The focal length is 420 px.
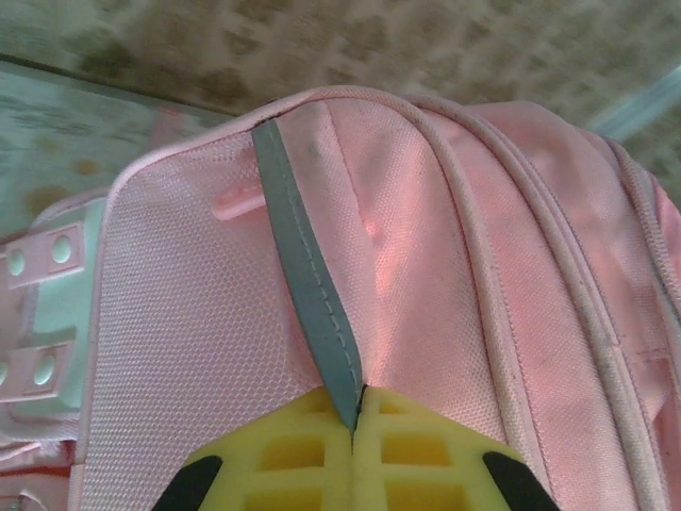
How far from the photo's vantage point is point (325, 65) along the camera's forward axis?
55.4 cm

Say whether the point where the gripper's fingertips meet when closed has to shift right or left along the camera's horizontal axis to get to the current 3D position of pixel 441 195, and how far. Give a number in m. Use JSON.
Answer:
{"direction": "right", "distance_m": 0.033}

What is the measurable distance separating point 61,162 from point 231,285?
1.315 feet

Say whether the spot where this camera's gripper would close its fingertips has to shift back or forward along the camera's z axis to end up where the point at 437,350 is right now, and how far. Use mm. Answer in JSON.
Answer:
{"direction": "forward", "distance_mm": 34}

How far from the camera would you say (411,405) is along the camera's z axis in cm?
7.9

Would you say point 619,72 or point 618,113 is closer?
point 619,72

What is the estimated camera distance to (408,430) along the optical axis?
71 mm

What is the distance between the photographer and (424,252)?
14.1cm

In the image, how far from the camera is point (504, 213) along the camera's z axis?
0.527 feet

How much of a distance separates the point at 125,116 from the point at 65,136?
2.81 inches

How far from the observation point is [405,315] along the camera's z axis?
0.129m

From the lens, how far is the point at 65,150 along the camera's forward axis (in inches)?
16.54

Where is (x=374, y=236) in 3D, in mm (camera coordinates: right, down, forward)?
(9, -6, 132)

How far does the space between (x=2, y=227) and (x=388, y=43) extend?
1.570 feet

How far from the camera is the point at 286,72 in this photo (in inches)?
21.67

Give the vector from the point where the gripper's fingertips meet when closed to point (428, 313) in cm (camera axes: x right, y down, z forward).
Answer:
(2.5, -1.6, 3.9)

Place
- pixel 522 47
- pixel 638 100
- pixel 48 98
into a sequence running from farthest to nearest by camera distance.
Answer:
pixel 638 100, pixel 522 47, pixel 48 98

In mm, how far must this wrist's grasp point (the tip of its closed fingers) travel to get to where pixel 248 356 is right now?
34

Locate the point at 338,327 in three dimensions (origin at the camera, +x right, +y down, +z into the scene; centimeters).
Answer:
(-0.1, 1.5, 8.7)

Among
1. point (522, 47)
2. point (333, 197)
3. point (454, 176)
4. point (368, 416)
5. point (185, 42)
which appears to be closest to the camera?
point (368, 416)

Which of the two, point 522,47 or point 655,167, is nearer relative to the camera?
point 522,47

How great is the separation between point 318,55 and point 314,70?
0.024 metres

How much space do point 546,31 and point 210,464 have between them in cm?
70.3

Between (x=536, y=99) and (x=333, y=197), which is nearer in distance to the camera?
(x=333, y=197)

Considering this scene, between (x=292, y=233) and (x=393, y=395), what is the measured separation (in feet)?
0.144

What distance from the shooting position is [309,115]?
0.135 m

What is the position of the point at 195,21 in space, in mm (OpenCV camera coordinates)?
(-168, -264, 462)
